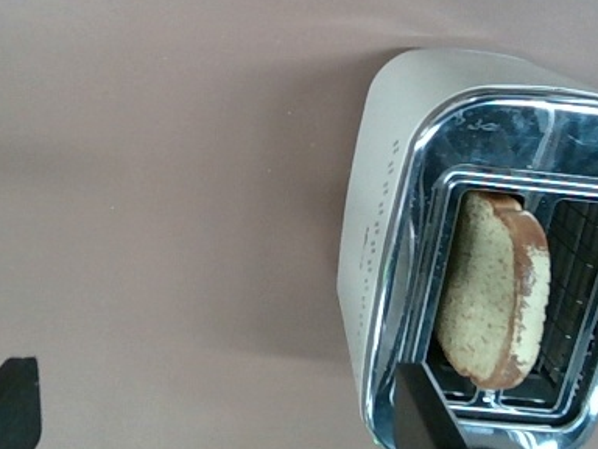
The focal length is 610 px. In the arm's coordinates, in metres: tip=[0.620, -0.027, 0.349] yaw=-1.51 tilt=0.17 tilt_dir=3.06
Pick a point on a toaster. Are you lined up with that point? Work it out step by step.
Toaster: at (383, 247)
Where the gripper would land: (254, 110)
Gap right in the picture: about 0.078 m
Gap up in the picture: about -0.046 m
Picture right, in the arm's axes = (cos(yaw), sin(yaw)) = (cos(-1.51), sin(-1.51)) = (0.061, -0.998)
Picture up, in the arm's axes = (-sin(yaw), cos(yaw)) = (0.998, 0.061)
Move = gap right * picture right + gap up * picture up = 0.078 * (0.061, -0.998) + (-0.046) * (0.998, 0.061) = (-0.041, -0.081) m
New position = tip + move = (0.620, -0.027) + (-0.041, -0.081) = (0.579, -0.108) m
Distance to move = sqrt((-0.041)^2 + (-0.081)^2) = 0.091 m
Lined up (within 0.02 m)? 0.091 >= 0.02, so no
